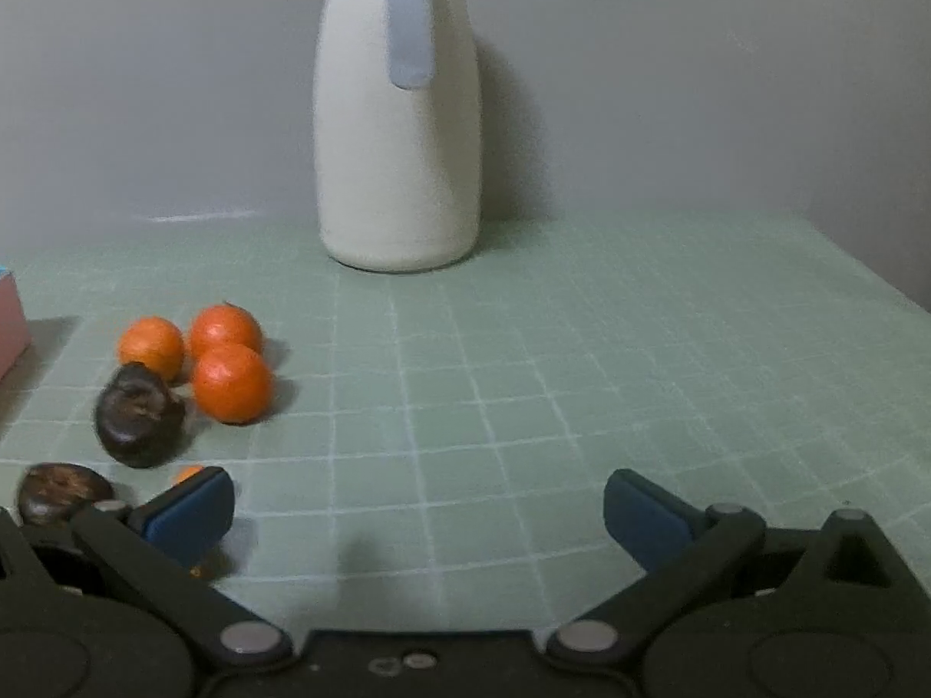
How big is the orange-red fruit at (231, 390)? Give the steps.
Physical size ≈ 3.8 cm
Edge pixels: (231, 344), (231, 423)
Size in the image = 423 − 344 = 79 px
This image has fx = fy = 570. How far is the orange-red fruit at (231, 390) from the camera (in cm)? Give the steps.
Depth = focal length × physical size / size in the image = 570 × 3.8 / 79 = 27.4 cm
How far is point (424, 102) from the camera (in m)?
0.361
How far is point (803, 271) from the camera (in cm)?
44.4
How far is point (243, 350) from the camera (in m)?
0.268
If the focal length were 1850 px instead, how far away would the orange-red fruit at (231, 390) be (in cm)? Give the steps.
Depth = focal length × physical size / size in the image = 1850 × 3.8 / 79 = 89.0 cm
